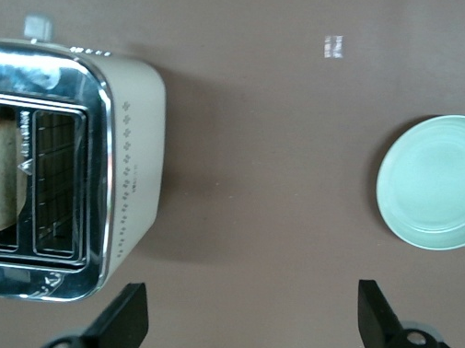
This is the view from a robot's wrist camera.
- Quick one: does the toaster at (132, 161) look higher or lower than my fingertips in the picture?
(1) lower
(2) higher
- 2
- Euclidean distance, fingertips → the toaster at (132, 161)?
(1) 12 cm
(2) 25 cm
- 2
